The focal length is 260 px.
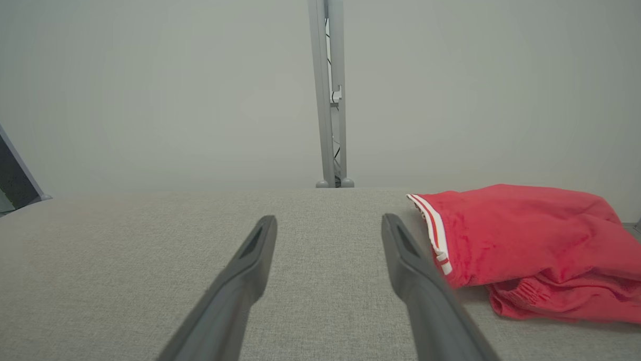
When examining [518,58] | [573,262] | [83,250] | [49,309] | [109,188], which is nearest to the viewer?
[573,262]

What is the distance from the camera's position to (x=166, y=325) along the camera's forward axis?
238mm

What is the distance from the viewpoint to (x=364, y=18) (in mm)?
613

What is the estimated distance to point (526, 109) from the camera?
2.098 feet

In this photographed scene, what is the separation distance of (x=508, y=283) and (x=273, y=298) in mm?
224

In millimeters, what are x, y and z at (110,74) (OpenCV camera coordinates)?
(-557, -282, 698)

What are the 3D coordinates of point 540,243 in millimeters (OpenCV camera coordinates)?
(200, 57, 223)

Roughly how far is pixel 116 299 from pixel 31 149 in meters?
0.906

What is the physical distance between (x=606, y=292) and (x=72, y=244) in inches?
25.23

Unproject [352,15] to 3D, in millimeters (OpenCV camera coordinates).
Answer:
(73, -377, 614)

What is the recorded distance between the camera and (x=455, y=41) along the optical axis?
60.5 cm

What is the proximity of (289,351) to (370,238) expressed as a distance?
0.166 meters

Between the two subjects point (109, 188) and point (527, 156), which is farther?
point (109, 188)

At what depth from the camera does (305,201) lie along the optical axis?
430 millimetres

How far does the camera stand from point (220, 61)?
671 millimetres

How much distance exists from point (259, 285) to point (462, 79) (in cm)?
71.6

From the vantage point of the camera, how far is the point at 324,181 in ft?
2.589

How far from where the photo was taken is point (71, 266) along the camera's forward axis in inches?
12.78

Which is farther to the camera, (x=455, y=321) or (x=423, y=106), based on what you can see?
(x=423, y=106)

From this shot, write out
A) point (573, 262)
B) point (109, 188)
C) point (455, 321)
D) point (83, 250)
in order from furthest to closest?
point (109, 188)
point (83, 250)
point (573, 262)
point (455, 321)

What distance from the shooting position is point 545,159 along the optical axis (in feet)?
2.235

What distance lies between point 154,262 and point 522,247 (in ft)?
1.320

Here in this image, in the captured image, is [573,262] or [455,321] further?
[573,262]
